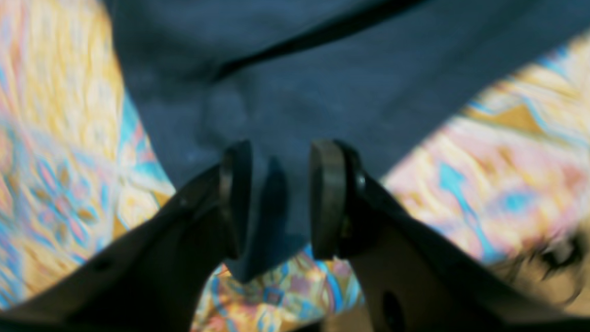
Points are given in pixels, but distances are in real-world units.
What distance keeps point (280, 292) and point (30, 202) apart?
22.5 centimetres

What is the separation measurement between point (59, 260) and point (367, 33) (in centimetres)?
28.6

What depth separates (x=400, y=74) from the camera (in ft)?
0.46

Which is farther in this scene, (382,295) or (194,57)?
(194,57)

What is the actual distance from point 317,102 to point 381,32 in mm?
45

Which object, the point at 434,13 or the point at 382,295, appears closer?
the point at 382,295

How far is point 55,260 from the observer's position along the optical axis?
0.23m

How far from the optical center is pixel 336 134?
0.494 ft

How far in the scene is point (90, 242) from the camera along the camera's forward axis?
21.1 centimetres

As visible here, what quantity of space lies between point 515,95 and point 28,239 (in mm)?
361

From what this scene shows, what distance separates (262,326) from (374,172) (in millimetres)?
123

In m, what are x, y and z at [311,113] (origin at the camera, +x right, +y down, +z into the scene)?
(0.009, -0.029, 0.153)

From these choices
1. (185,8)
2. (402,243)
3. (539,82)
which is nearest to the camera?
(402,243)

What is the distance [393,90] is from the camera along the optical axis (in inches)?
5.58

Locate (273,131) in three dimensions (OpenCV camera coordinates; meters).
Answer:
(-0.013, -0.020, 0.161)

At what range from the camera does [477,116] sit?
13.4 centimetres

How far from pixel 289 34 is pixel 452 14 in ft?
0.25

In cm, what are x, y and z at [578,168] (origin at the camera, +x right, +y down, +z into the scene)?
(12.6, 0.1, 12.4)

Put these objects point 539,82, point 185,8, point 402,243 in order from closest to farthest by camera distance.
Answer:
1. point 402,243
2. point 539,82
3. point 185,8

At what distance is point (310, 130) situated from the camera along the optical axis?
0.507 feet

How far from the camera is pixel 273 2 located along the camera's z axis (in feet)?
0.48

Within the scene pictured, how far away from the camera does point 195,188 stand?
8.9 centimetres

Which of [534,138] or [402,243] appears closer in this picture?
[402,243]
